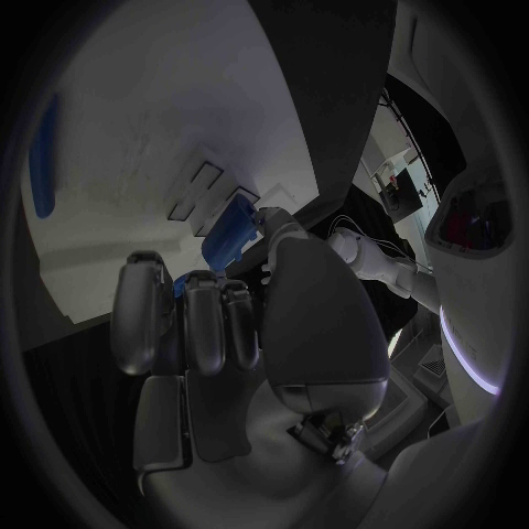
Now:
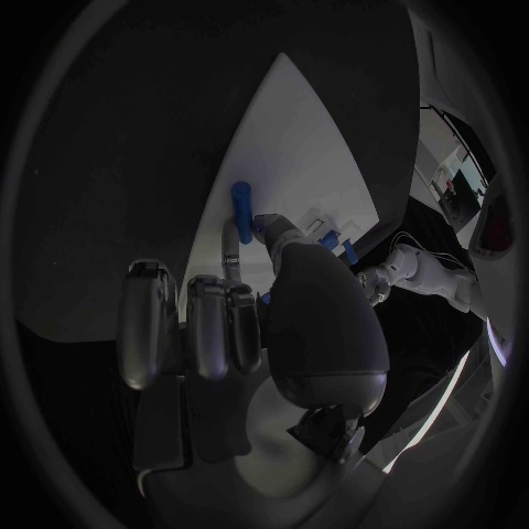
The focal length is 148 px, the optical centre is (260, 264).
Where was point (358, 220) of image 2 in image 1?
[293, 190]
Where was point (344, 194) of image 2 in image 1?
[264, 133]
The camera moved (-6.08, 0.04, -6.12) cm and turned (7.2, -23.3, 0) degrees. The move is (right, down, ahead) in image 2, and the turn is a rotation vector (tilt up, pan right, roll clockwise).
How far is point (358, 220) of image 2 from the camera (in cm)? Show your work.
Match in image 1: (293, 190)
Lens distortion: too large to triangulate
Depth ~ 24.1 cm
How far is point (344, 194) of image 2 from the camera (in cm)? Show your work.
Match in image 1: (264, 133)
Lens distortion: too large to triangulate
Depth ~ 16.1 cm
